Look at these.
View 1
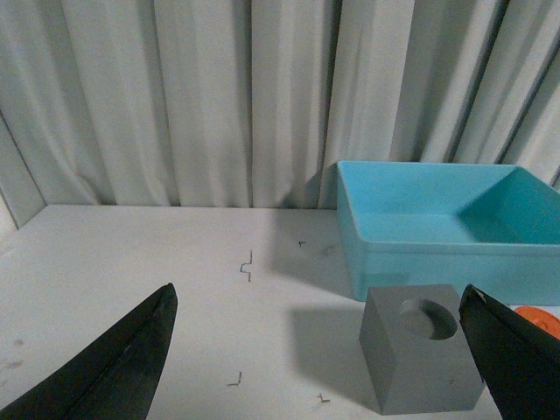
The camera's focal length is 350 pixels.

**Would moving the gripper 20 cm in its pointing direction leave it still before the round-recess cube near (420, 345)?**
nope

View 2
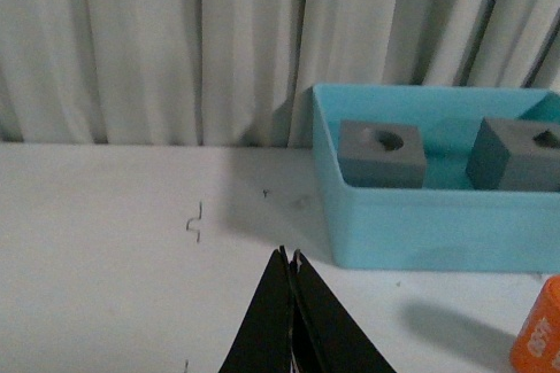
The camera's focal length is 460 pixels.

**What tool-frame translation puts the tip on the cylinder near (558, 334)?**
right by 22.1 cm / down by 20.3 cm / forward by 14.0 cm

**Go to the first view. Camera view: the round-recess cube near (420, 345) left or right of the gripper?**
right

